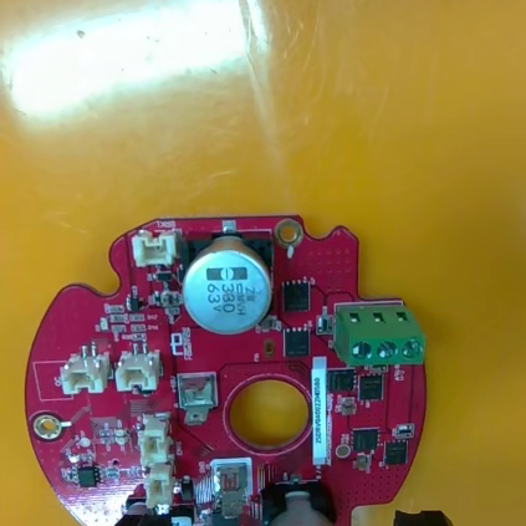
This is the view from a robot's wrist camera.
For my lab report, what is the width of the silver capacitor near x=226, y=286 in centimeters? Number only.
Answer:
1.6
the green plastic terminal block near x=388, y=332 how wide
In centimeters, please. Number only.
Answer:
1.8
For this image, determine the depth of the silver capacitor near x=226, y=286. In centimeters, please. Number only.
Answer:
8.7
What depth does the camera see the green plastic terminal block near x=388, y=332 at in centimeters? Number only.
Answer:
9.7
